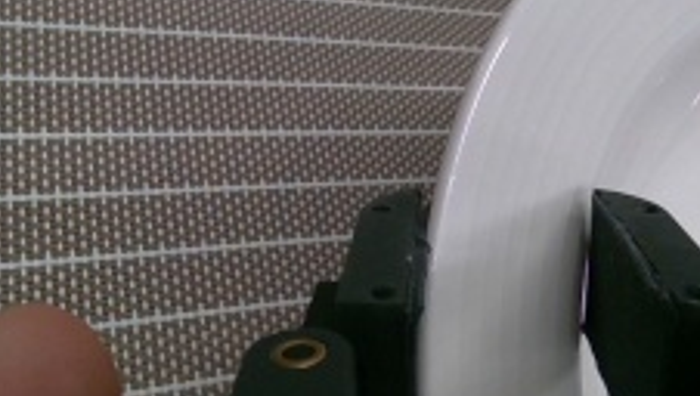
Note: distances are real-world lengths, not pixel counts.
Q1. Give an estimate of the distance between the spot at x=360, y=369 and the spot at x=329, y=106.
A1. About 4 in.

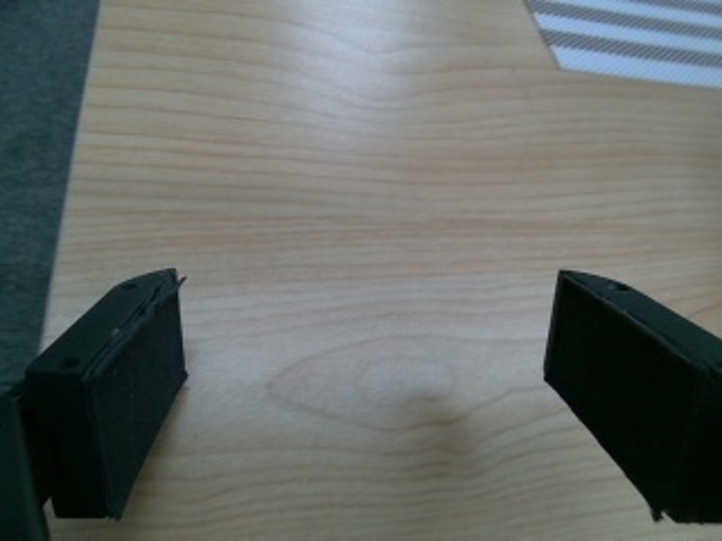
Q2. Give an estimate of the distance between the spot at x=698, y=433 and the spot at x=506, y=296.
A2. About 3 in.

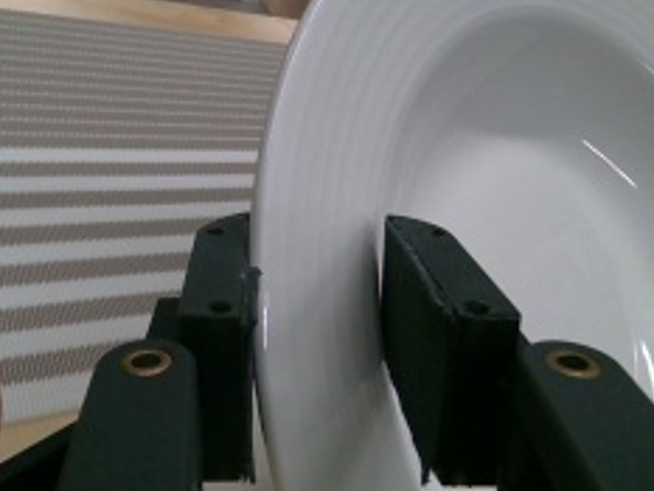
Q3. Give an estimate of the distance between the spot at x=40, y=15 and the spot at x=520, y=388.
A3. About 17 in.

